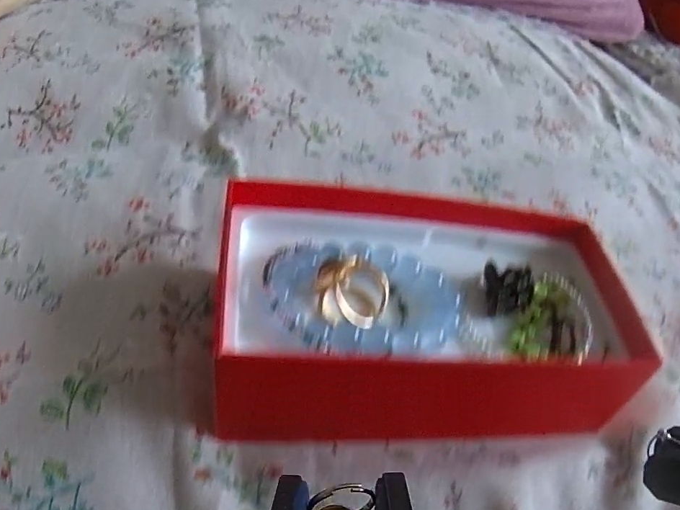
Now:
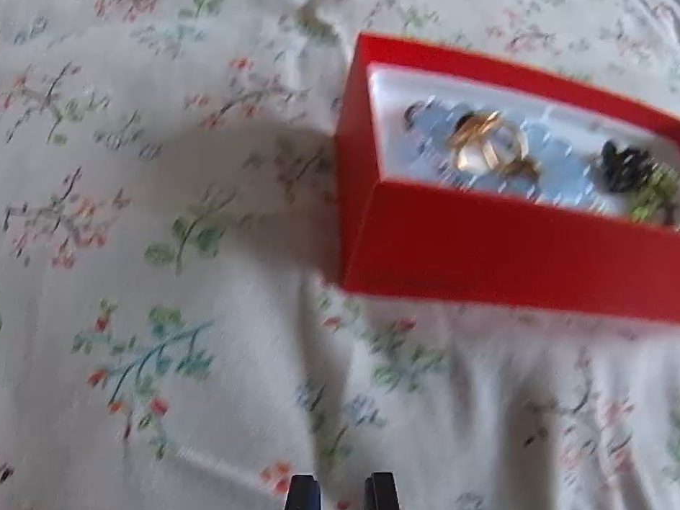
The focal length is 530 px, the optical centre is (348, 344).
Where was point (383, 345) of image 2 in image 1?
[251, 492]
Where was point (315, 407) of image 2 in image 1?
out of view
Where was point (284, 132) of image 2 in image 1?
[172, 277]
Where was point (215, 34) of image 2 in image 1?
[120, 168]
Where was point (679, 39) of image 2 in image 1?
[605, 114]
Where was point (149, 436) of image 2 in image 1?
out of view
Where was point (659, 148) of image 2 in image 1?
[552, 255]
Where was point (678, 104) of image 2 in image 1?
[598, 189]
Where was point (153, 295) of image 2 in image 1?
[46, 449]
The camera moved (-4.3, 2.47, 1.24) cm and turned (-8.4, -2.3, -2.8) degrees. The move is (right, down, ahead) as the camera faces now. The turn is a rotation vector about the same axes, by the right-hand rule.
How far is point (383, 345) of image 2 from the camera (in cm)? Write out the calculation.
Same point in image 1: (251, 492)
Lens distortion: small
With the camera's turn undone = (251, 492) rotated by (8.4, 2.3, 2.8) degrees = (270, 406)
Disparity in x = 270 − 383 = -113 px
Pixels from centre = 270 − 348 = -78 px
Depth = (focal length × move right − pixels from centre × move ahead) / disparity = (530 × (-4.3) − (-78) × 1.24) / (-113) = (-2279 − (-96.72)) / (-113) = -2182.28 / (-113) = 19.3 cm
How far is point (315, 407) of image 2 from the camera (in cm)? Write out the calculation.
Same point in image 1: out of view, so can't triangulate
Depth ≈ 16.4 cm
